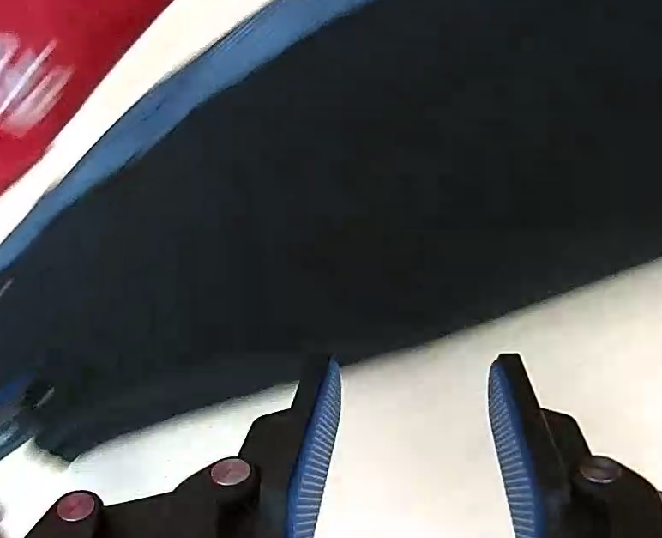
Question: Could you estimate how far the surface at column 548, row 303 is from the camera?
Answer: about 154 mm

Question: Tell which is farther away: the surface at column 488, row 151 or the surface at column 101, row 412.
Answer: the surface at column 101, row 412

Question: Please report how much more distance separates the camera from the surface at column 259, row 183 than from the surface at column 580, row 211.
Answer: about 85 mm

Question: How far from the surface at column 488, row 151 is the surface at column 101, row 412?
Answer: about 275 mm

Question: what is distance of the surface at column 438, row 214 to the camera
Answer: about 176 mm

